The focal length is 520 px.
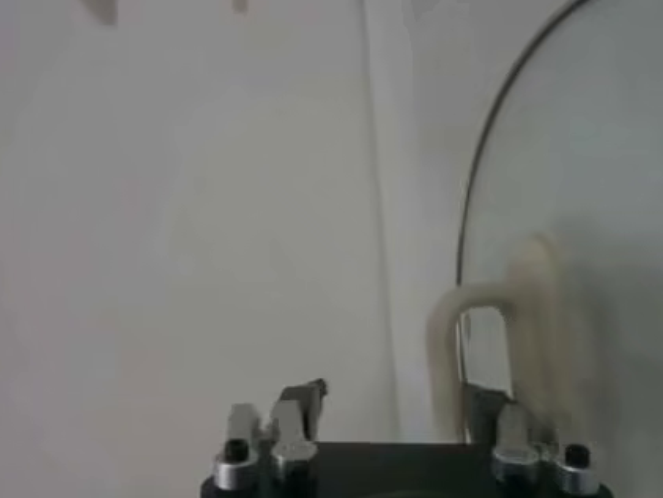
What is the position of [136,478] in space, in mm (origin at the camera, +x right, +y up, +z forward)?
(-197, -232, 531)

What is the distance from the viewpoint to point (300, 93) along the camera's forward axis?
0.527 metres

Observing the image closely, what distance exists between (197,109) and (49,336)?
0.860ft

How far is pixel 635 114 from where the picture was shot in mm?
174

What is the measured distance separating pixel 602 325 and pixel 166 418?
447 millimetres

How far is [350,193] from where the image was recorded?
1.756 ft

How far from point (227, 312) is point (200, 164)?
14.9 centimetres

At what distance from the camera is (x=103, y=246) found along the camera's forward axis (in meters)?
0.519

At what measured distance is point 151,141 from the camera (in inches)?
20.39

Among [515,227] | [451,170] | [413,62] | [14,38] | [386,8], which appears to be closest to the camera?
[515,227]

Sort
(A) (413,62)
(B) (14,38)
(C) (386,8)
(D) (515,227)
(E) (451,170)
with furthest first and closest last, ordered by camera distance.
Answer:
(B) (14,38) > (C) (386,8) > (A) (413,62) > (E) (451,170) > (D) (515,227)

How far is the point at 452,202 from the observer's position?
343 mm

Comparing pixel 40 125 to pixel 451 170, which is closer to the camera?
pixel 451 170

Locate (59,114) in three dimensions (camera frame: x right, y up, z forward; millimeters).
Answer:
(-255, 126, 510)

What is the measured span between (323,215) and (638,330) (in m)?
0.378

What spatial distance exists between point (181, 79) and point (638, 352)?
46.8 centimetres

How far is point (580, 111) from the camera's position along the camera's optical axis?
0.204 meters

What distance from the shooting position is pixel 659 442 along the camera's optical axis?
0.175m

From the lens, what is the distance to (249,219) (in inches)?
20.80

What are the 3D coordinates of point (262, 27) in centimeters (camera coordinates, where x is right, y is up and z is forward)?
(-6.7, 21.6, 52.1)

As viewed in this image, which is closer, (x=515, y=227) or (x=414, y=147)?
(x=515, y=227)

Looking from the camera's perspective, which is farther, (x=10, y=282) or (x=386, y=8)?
(x=10, y=282)

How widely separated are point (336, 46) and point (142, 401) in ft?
1.327
